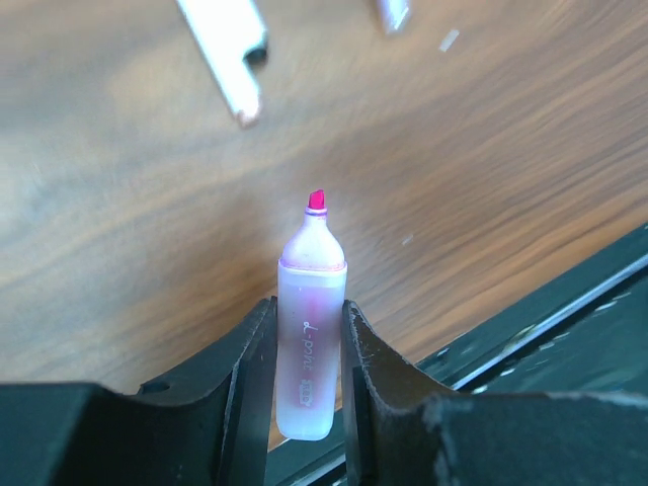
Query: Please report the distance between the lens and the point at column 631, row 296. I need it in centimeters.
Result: 28.2 centimeters, roughly.
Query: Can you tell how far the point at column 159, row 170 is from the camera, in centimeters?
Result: Maybe 17.7 centimeters.
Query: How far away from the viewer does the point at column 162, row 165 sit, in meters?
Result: 0.177 meters, roughly.
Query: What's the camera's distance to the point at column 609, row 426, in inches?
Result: The point at column 609, row 426 sits about 1.3 inches away.
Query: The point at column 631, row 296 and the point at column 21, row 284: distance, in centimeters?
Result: I get 36.8 centimeters.
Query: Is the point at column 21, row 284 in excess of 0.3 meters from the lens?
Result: No.
